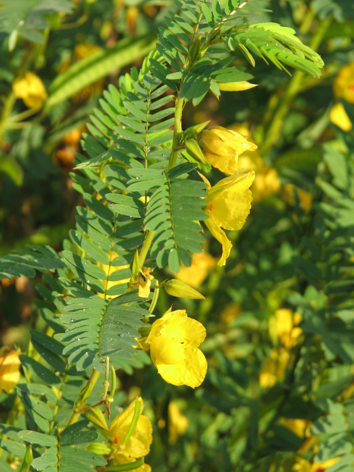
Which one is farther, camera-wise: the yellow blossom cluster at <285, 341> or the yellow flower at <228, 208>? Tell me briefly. The yellow blossom cluster, by depth.
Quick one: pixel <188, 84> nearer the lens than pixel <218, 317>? yes
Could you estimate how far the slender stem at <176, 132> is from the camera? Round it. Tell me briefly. About 20 cm.
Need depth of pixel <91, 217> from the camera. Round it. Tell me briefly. 22 cm, roughly.
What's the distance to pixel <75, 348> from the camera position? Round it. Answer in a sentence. I'd say 20 cm.
